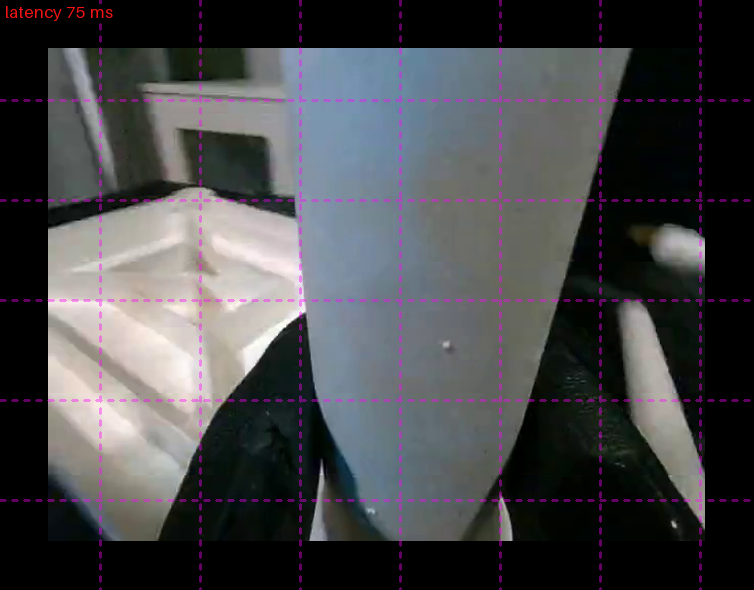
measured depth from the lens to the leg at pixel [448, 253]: 50 millimeters.
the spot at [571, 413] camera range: 65 millimeters.
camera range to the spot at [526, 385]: 67 millimeters.
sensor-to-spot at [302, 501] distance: 67 millimeters.
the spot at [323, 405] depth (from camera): 70 millimeters.
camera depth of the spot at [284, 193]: 710 millimeters.
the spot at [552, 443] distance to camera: 65 millimeters.
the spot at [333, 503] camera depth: 80 millimeters.
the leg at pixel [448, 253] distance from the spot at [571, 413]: 36 millimeters.
